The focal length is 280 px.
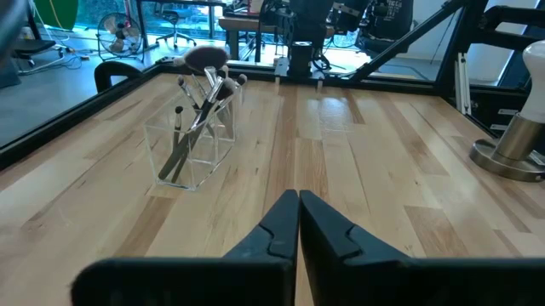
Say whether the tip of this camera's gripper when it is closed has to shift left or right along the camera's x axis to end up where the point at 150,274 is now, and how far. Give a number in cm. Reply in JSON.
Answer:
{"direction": "left", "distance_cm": 2.6}

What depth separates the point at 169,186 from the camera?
1.088 ft

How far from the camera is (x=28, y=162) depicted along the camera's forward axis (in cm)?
35.4

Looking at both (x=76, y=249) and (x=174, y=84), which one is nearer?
(x=76, y=249)

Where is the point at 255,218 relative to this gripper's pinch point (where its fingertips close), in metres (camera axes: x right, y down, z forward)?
(-0.030, 0.048, 0.187)

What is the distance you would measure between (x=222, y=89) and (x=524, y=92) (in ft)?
2.56

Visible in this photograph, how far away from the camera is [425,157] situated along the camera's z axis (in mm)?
428

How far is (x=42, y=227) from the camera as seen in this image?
0.27m

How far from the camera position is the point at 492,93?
0.67 meters

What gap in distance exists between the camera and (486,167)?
40.5cm

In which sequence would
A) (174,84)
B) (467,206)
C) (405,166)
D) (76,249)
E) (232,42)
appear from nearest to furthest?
(76,249) < (467,206) < (405,166) < (174,84) < (232,42)

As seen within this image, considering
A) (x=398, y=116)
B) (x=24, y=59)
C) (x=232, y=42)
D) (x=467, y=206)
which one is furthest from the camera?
(x=24, y=59)

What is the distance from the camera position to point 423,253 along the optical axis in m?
0.27

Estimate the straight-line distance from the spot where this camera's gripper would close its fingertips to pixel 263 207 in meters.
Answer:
0.21

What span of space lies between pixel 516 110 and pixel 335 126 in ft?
1.74

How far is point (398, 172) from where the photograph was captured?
1.267 feet

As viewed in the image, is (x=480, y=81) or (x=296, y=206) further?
(x=480, y=81)

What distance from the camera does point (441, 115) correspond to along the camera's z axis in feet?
1.92

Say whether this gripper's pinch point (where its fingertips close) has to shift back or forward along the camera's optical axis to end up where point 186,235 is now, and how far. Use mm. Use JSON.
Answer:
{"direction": "forward", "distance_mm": 160}

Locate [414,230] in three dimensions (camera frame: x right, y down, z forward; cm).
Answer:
(15.0, 8.0, 29.3)

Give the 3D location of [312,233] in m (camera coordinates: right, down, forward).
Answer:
(0.012, 0.023, 0.083)

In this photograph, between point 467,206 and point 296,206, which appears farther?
point 467,206

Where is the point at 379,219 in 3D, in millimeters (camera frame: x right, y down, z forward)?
(117, 71, 305)

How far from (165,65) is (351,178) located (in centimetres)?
58.6

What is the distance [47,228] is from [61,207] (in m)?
0.03

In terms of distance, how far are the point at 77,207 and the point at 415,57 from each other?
14.964 feet

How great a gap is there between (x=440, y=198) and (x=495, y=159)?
13.7cm
